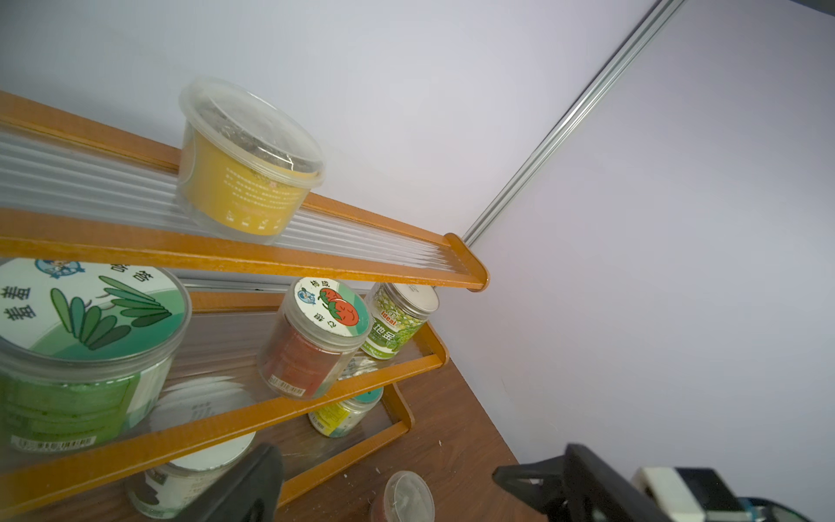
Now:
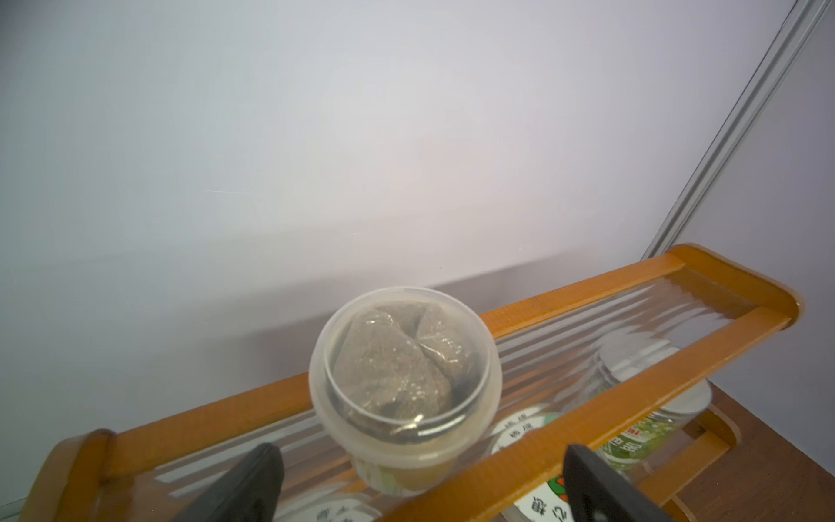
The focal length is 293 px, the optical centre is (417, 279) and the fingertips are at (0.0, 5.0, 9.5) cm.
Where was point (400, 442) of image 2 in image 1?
[241, 145]
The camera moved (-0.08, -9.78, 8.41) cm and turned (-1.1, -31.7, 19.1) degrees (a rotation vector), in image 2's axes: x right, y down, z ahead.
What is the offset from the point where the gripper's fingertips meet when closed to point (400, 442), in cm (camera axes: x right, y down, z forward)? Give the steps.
In image 1: (241, 145)
Lens distortion: small, but non-square pixels can throw off triangulation
Depth ≈ 9.6 cm
Right of the camera ≈ -0.6 cm
Down from the camera ≈ 5.0 cm
Offset = (right, down, depth) - fingertips = (-0.6, 5.0, 9.6) - (0.0, 5.0, 9.5) = (-0.6, 0.0, 0.1) cm
Between the fingers? yes
